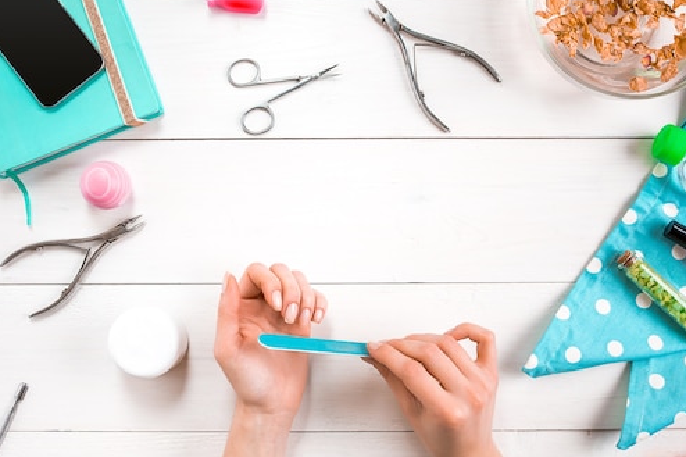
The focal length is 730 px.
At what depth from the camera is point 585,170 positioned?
0.92m

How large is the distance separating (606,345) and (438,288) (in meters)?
0.22

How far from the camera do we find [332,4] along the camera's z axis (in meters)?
0.93

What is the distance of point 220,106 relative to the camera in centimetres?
93

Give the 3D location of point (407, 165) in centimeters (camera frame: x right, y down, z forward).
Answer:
(8, -8, 92)

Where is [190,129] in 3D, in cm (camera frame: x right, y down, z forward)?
(-19, -13, 94)

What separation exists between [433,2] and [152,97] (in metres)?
0.37

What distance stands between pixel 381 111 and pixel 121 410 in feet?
1.65

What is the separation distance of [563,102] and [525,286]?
239 mm

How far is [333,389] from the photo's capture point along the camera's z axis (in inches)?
36.5

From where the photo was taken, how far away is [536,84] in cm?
92

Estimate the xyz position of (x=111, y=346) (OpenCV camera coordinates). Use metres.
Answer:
(-0.28, 0.14, 0.88)

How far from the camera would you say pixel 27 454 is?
935mm

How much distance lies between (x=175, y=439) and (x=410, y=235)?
395mm

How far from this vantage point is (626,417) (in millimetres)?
888

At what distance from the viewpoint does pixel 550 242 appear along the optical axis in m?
0.92

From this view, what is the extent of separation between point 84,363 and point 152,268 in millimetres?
149

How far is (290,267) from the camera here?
0.93 meters
